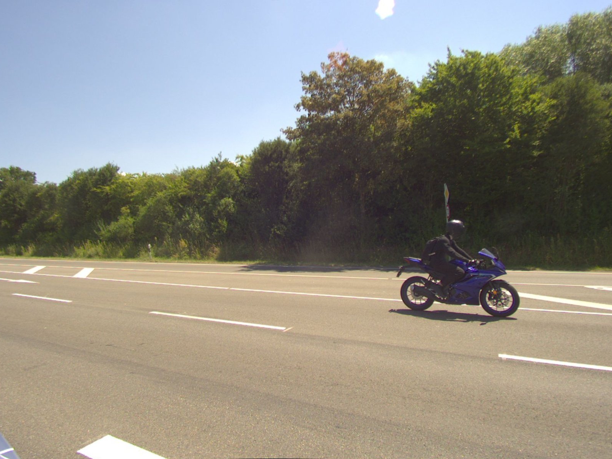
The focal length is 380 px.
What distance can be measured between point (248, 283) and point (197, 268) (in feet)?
26.4

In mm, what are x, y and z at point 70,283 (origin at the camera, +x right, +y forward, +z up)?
(-8387, 13000, -1877)

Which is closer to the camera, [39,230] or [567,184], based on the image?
[567,184]

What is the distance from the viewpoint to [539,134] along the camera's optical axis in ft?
55.5

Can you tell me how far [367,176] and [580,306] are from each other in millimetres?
14052

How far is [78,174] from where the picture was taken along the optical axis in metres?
36.2

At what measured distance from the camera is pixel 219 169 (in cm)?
2835

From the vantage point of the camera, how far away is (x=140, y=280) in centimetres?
1379

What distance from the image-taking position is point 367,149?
17458mm

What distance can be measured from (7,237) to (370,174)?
139 feet

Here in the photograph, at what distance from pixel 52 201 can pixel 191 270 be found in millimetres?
28646

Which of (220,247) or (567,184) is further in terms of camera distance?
(220,247)

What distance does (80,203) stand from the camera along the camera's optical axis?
33.8m

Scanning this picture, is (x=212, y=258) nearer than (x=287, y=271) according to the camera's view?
No

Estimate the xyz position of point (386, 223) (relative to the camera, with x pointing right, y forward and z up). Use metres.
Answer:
(4.11, 19.89, 0.31)

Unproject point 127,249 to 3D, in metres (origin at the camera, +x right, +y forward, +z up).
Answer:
(-13.77, 28.54, -1.50)

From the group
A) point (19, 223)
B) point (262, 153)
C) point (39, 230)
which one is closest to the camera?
point (262, 153)

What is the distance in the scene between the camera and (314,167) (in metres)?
18.1

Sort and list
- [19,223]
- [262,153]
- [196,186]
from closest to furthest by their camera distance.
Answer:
1. [262,153]
2. [196,186]
3. [19,223]

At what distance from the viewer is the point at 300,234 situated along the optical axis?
860 inches

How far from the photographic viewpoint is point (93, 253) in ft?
97.1

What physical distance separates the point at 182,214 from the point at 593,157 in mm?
24365

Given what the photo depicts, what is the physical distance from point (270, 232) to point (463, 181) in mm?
10264
